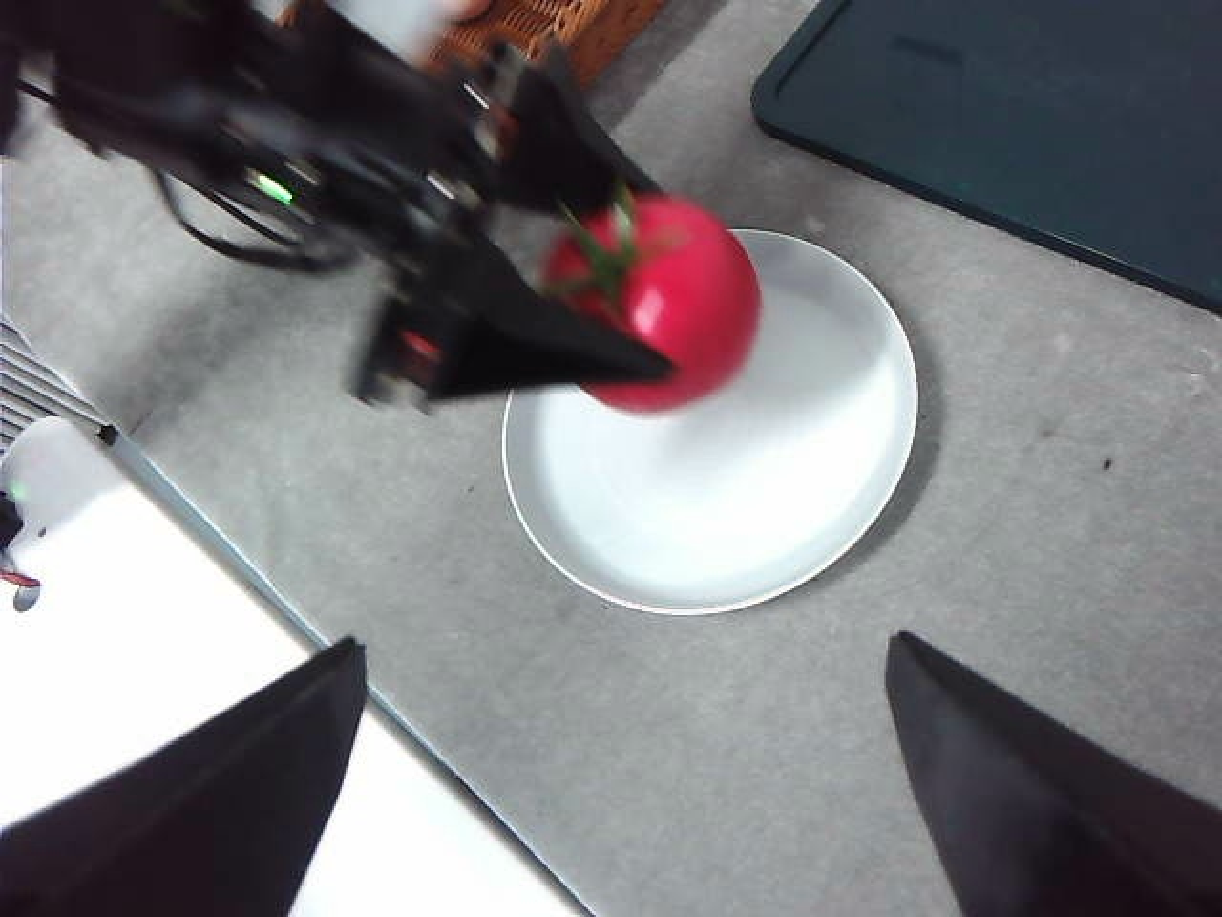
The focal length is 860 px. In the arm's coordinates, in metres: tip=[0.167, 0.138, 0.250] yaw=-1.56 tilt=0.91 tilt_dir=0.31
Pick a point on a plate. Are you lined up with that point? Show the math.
Plate: pixel (707, 507)
Spot straight below the gripper: (842, 815)
Error right in the picture ~ -0.043 m
Error up in the picture ~ 0.123 m
Picture right, in the arm's axes = (cos(yaw), sin(yaw)) = (cos(-1.56), sin(-1.56)) = (0.011, -1.000)
Picture up, in the arm's axes = (-sin(yaw), cos(yaw)) = (1.000, 0.011)
Move = error right * picture right + error up * picture up = -0.043 * (0.011, -1.000) + 0.123 * (1.000, 0.011) = (0.123, 0.044) m
Goal = tip + move = (0.167, 0.138) + (0.123, 0.044) = (0.290, 0.182) m
Distance to move = sqrt(0.123**2 + 0.044**2) = 0.131 m
Lined up (within 0.02 m)? 0.131 >= 0.02, so no
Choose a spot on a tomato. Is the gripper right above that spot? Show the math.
Tomato: pixel (655, 268)
Spot straight below the gripper: (842, 815)
Error right in the picture ~ -0.027 m
Error up in the picture ~ 0.157 m
Picture right, in the arm's axes = (cos(yaw), sin(yaw)) = (cos(-1.56), sin(-1.56)) = (0.011, -1.000)
Picture up, in the arm's axes = (-sin(yaw), cos(yaw)) = (1.000, 0.011)
Move = error right * picture right + error up * picture up = -0.027 * (0.011, -1.000) + 0.157 * (1.000, 0.011) = (0.157, 0.029) m
Goal = tip + move = (0.167, 0.138) + (0.157, 0.029) = (0.324, 0.167) m
Distance to move = sqrt(0.157**2 + 0.029**2) = 0.160 m
Lined up (within 0.02 m)? 0.160 >= 0.02, so no
